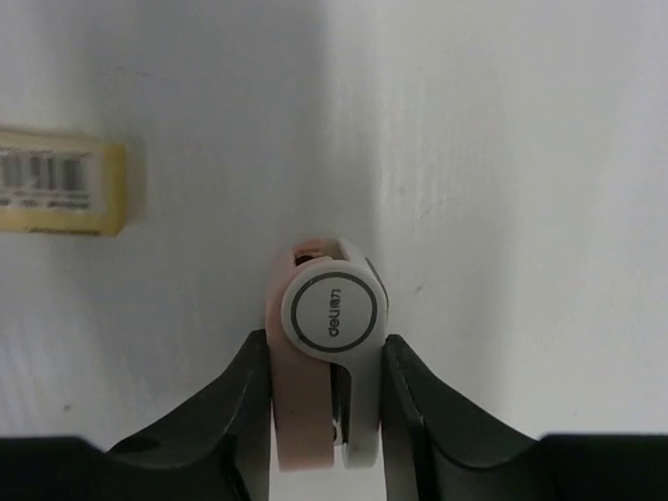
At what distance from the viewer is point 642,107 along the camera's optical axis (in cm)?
15.6

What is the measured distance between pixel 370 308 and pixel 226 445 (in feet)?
0.184

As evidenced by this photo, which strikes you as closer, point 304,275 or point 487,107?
point 304,275

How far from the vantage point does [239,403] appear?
9.5cm

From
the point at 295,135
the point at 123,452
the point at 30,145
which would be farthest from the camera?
the point at 295,135

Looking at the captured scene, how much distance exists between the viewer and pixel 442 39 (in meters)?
0.141

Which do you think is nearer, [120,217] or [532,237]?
[120,217]

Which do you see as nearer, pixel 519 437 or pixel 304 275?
pixel 519 437

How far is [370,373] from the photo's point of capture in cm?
13.1

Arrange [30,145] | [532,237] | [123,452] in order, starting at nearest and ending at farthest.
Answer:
[123,452]
[30,145]
[532,237]

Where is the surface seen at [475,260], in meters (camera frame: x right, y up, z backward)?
(0.043, -0.003, -0.158)

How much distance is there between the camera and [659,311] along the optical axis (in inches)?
6.92

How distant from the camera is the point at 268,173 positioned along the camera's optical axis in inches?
5.53

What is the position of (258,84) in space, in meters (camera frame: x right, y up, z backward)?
(-0.019, 0.042, -0.135)

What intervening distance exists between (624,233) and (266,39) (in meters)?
0.124

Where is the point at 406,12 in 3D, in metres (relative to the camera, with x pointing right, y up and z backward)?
(0.019, 0.061, -0.138)

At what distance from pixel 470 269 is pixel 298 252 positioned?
0.055 m

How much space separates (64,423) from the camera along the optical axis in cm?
14.5

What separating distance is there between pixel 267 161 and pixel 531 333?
10.0 cm

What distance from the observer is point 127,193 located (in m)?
0.134

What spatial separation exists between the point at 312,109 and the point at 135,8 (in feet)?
0.157

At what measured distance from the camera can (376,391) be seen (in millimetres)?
133

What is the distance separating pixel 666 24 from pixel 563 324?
3.67 inches
